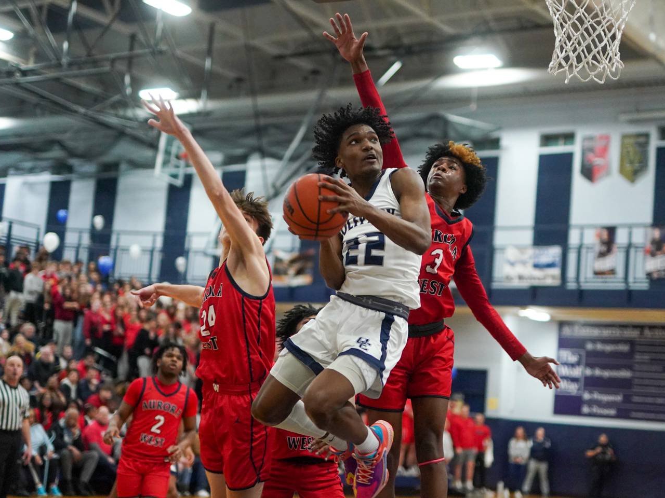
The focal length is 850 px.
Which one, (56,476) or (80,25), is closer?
(56,476)

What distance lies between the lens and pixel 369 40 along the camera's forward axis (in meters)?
20.3

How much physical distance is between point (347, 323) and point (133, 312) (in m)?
14.3

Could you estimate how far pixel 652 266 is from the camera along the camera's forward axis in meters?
18.4

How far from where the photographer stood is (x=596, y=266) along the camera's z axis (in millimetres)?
19082

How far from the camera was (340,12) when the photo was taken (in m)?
18.4

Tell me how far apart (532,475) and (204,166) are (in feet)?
54.9

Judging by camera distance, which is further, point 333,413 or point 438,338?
point 438,338

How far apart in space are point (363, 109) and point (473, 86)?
652 inches

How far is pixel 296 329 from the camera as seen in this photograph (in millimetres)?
5856

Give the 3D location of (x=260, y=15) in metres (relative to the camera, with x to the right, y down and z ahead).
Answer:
(-1.73, -5.64, 20.42)

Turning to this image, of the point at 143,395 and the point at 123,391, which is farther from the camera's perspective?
the point at 123,391

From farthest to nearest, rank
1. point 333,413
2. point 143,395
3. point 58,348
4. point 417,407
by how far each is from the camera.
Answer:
1. point 58,348
2. point 143,395
3. point 417,407
4. point 333,413

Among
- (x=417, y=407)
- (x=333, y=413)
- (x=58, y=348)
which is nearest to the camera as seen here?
(x=333, y=413)

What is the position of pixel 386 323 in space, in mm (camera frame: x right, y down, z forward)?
(275, 384, 4328)

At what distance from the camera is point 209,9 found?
19546 millimetres

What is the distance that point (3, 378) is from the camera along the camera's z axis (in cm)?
992

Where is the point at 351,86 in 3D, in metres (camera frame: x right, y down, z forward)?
(0.51, -4.34, 22.54)

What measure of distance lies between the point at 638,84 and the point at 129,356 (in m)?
13.1

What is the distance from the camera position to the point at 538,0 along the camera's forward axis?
16814 millimetres

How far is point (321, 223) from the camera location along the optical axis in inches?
156

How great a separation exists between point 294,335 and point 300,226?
30.5 inches

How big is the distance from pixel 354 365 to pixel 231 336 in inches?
48.8
